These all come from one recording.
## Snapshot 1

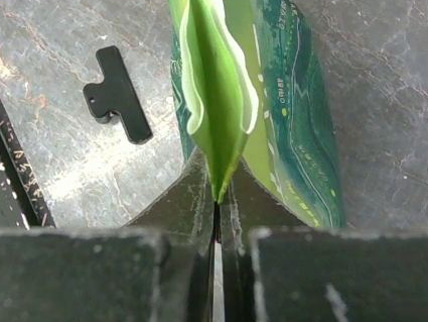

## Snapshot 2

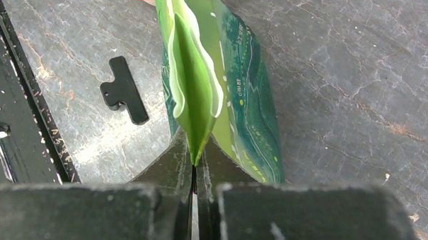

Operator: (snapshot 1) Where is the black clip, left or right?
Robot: Left.
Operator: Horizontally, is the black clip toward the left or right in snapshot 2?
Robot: Left.
